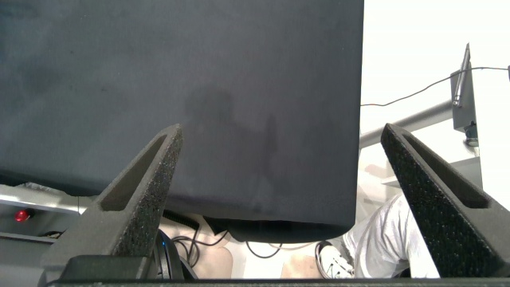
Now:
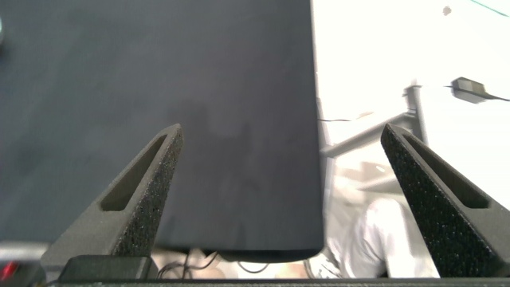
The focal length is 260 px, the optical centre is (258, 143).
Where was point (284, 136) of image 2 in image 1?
[317, 98]
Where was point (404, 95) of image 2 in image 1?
[451, 77]
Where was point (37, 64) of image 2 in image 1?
out of view
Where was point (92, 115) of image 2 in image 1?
[111, 47]
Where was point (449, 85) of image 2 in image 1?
[506, 68]
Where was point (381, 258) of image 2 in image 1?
[400, 255]
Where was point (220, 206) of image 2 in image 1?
[240, 163]
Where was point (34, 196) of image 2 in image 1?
[43, 123]
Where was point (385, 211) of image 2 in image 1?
hidden
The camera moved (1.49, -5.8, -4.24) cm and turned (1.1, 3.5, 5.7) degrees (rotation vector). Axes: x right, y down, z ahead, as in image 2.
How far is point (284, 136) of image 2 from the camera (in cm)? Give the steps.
Same point in image 1: (317, 98)
Lens distortion: small
Without the rotation = (317, 98) rotated by (-1.1, -3.5, -5.7) degrees = (296, 99)
Shift in y = 99 - 136 = -37 px
Pixels from centre = 99 - 143 = -44 px
Depth = (focal length * move down - pixels from centre * move ahead) / shift = (260 * (-5.8) - (-44) * (-4.24)) / (-37) = (-1508 - 186.56) / (-37) = -1694.56 / (-37) = 45.8 cm
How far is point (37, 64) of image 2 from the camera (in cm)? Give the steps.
Same point in image 1: out of view, so can't triangulate
Estimated depth ≈ 36.0 cm
